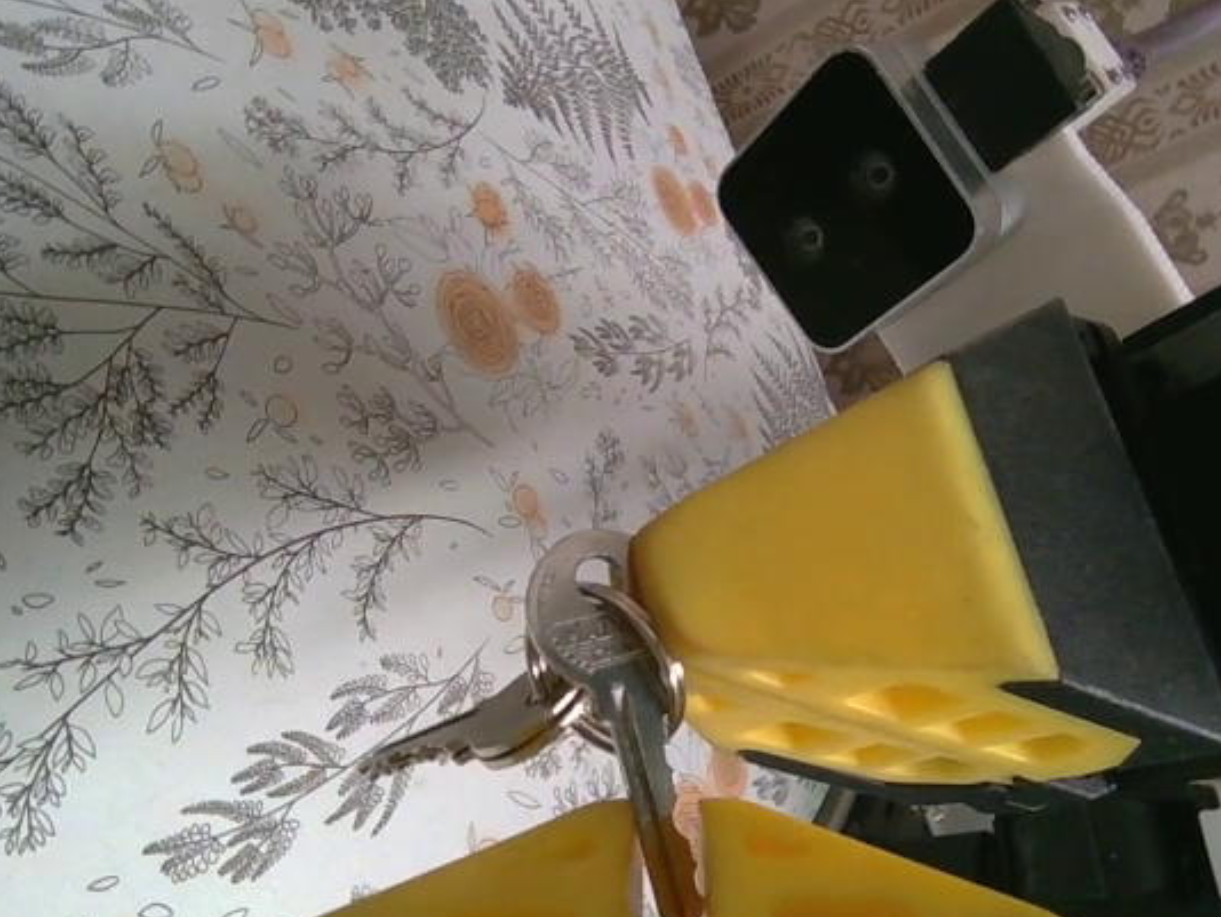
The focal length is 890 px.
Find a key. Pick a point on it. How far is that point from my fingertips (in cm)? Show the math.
Where the fingertips would meet: pixel (672, 837), depth ≈ 9.4 cm
Key: pixel (593, 634), depth ≈ 8.7 cm
Ahead = object depth - fingertip depth = 8.7 - 9.4 = -0.7 cm
Right of the fingertips ≈ -0.8 cm
Down from the fingertips ≈ -2.2 cm
Total distance = √(ahead² + right² + down²) = √((-0.7)² + (-0.8)² + (-2.2)²) = 2.4 cm
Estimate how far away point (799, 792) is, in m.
0.412
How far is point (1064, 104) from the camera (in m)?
0.144
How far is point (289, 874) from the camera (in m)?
0.197
